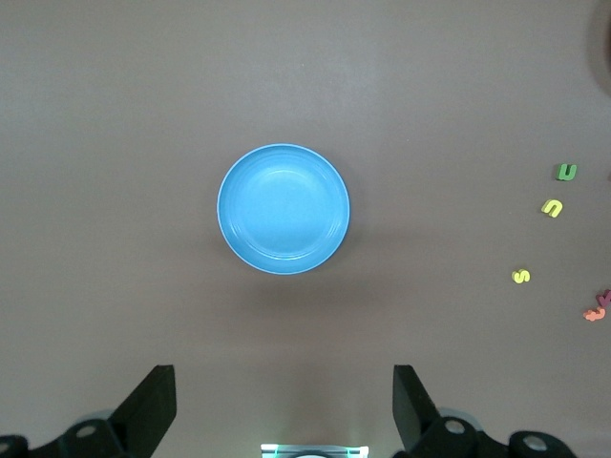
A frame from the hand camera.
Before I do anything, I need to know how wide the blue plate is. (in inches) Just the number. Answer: 7.7
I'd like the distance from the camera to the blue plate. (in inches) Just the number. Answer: 22.1
